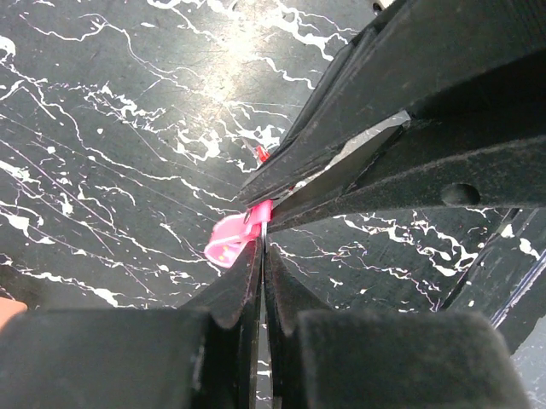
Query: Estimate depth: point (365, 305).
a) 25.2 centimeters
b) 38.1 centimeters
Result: b
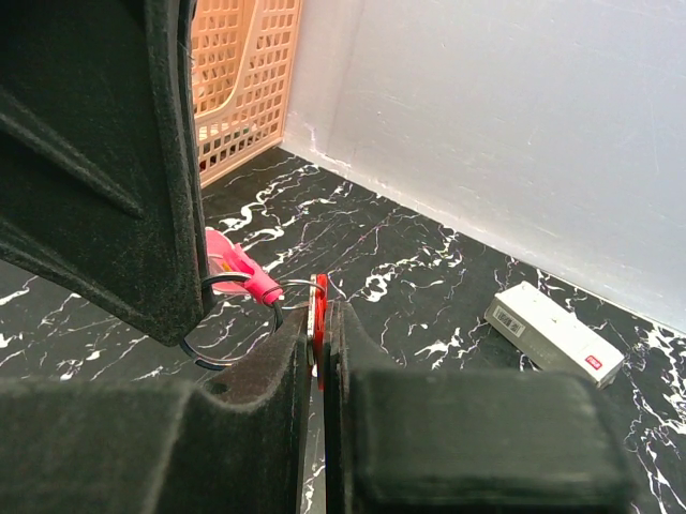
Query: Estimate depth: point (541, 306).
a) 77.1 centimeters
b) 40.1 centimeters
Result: b
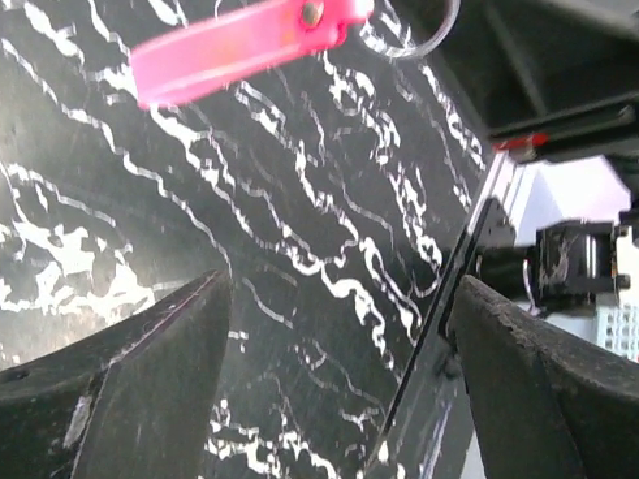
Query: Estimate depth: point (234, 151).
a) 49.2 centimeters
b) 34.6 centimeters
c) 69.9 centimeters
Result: b
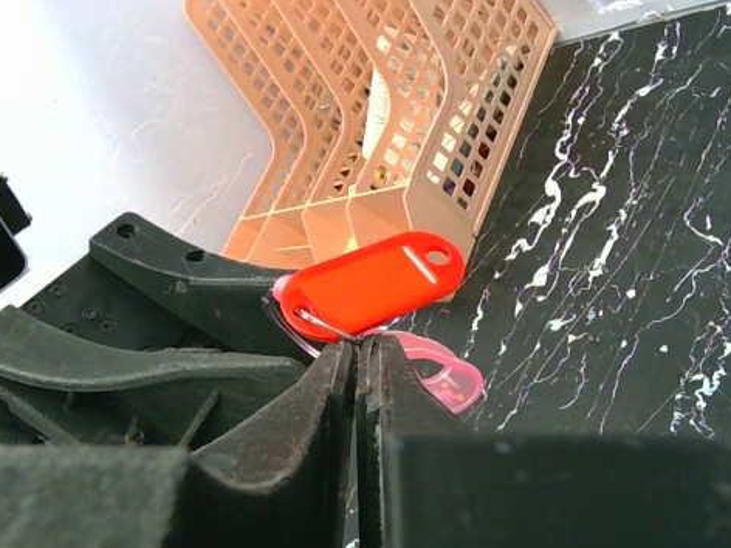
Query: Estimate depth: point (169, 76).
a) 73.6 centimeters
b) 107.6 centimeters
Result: a
